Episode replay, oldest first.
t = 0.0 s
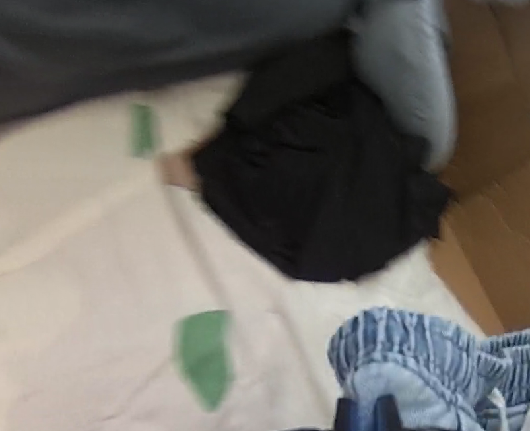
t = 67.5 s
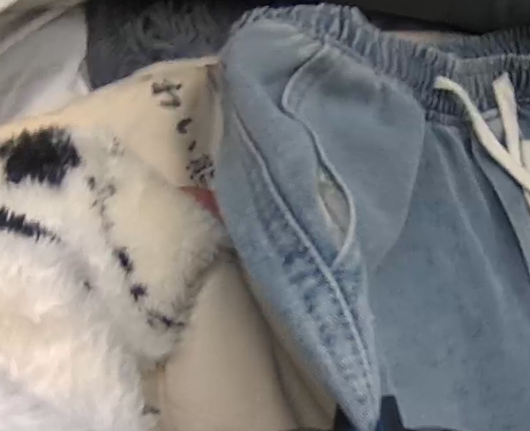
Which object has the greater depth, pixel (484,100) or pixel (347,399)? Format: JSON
{"value": "pixel (484,100)"}
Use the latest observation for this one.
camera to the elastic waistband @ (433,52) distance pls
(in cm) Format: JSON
{"value_cm": 28.5}
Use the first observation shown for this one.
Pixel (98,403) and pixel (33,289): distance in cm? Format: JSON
{"value_cm": 8.8}
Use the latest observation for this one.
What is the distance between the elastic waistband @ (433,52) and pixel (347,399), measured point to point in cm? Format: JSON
{"value_cm": 24.8}
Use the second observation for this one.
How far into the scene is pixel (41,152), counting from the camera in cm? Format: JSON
{"value_cm": 21.6}
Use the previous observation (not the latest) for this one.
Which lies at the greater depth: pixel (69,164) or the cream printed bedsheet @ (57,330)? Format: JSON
{"value": "pixel (69,164)"}
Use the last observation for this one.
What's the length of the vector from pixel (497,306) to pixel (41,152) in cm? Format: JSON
{"value_cm": 26.2}
